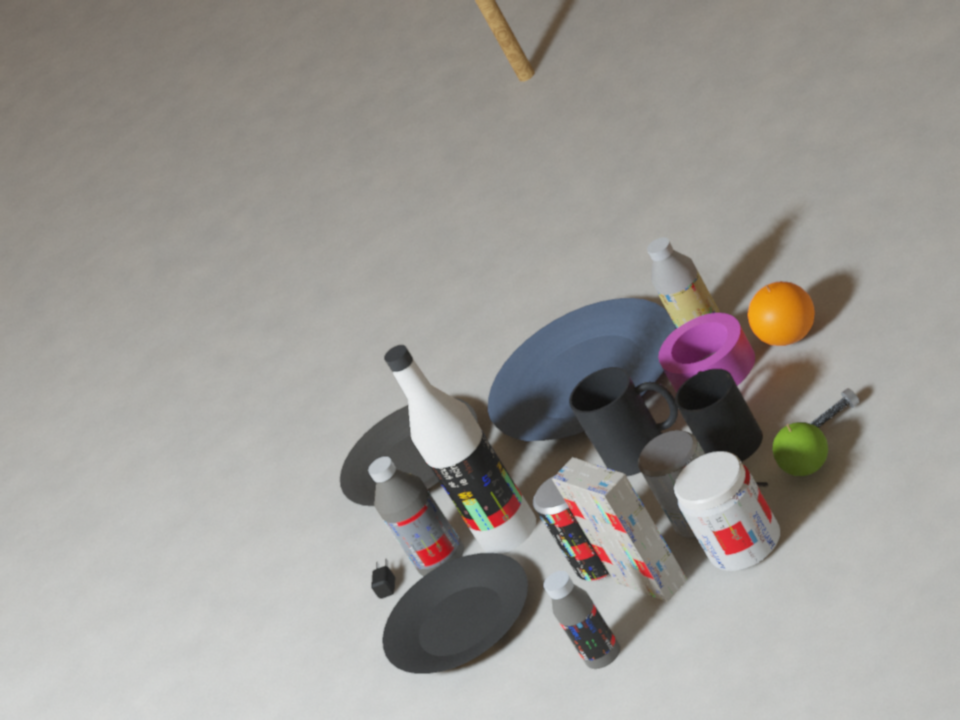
The mug at (718, 414) lies at a distance from the bottle at (414, 517) of about 0.39 m.
The distance of the point at (751, 5) from the point at (347, 472) is about 1.03 m.
Measured point to point, the point at (411, 506) and the point at (454, 404) are 0.15 m apart.
Of the point at (751, 5) and the bottle at (414, 517), the one farther from the camera is the point at (751, 5).
The mug at (718, 414) has a depth from the camera of 2.89 m.
